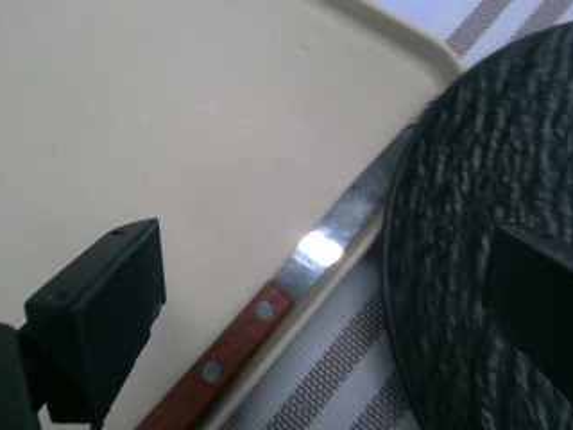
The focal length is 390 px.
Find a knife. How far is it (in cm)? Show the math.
Position in the image: (203, 384)
Endpoints: (275, 276), (301, 300)
Size in the image = sqrt((301 - 275)^2 + (300 - 276)^2) = 35 px
True size: about 1.3 cm
Distance from the camera = focal length * true size / size in the image = 390 * 1.3 / 35 = 14.5 cm
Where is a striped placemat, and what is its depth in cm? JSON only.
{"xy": [328, 387], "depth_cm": 14.0}
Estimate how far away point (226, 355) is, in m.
0.14
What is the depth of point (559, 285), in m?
0.07
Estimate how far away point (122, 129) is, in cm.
18.0
